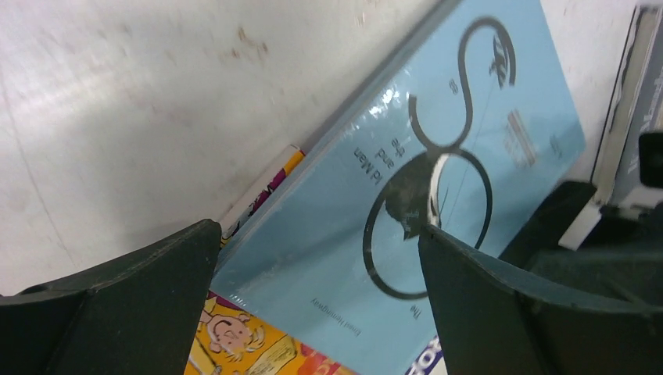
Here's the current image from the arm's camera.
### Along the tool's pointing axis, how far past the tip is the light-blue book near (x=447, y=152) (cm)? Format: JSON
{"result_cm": 4.6}

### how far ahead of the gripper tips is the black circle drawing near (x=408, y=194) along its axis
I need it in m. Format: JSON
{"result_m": 0.026}

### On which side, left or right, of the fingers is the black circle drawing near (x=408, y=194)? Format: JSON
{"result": "right"}

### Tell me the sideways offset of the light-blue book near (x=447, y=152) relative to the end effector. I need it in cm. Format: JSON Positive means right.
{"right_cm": 6.6}

